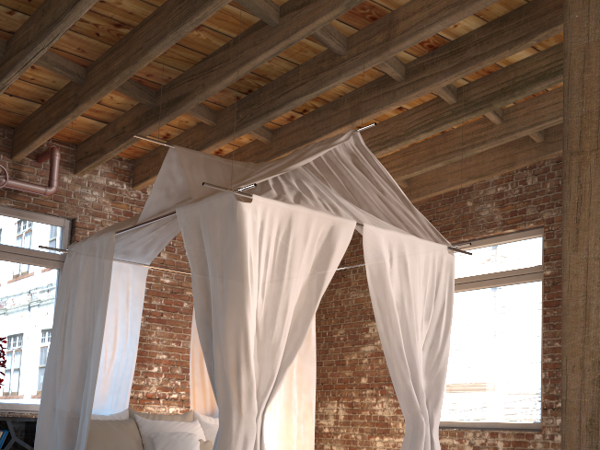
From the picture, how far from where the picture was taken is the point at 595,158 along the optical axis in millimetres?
3805

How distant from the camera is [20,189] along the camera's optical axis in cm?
696

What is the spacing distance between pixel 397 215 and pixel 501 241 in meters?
2.29

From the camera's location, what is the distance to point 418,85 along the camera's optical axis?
6031mm

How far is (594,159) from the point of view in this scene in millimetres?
3812

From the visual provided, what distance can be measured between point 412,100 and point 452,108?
21.0 inches

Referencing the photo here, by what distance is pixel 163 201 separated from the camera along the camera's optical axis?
18.8 ft

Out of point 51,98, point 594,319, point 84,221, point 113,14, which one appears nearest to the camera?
point 594,319

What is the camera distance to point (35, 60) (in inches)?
222

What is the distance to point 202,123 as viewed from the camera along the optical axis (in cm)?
719

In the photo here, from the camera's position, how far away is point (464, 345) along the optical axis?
761 cm

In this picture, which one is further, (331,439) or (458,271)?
(331,439)

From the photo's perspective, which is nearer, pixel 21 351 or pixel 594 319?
pixel 594 319

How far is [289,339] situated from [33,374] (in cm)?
354

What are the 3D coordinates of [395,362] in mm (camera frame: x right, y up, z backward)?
(607, -866, -5075)

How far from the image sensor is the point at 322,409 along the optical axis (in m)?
8.87

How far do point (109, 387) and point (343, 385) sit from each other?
325cm

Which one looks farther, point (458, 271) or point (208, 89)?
point (458, 271)

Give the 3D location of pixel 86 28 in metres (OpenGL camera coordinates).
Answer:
(-1.45, 1.32, -5.77)

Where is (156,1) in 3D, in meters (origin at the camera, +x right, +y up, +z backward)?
(-0.92, 1.41, -5.45)

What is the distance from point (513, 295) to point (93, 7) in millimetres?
4241

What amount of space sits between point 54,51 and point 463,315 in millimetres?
4246

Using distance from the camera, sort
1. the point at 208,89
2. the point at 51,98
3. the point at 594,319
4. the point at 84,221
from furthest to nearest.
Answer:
the point at 84,221
the point at 51,98
the point at 208,89
the point at 594,319
